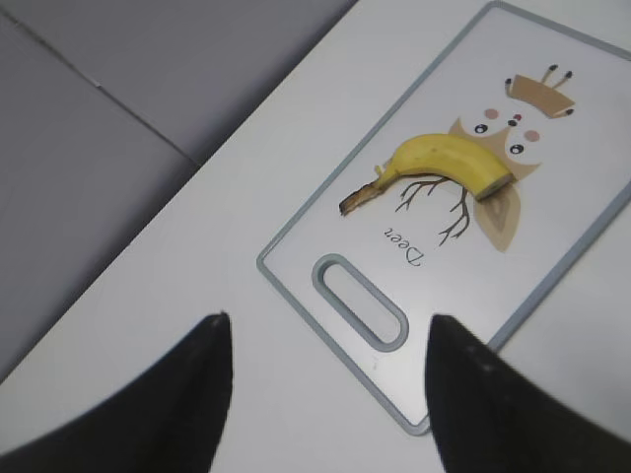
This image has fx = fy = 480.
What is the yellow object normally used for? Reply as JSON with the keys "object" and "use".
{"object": "banana", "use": "eating"}

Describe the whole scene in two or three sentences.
A piece of banana lies on a white board with a grey rim, a handle slot and a printed cartoon deer. The board rests on a plain white surface, with a grey area beyond its edge. Two dark, blurry gripper fingers show at the bottom of the view.

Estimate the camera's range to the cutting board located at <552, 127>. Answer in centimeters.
It's 43.3 centimeters away.

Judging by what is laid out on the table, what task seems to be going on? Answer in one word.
Cooking

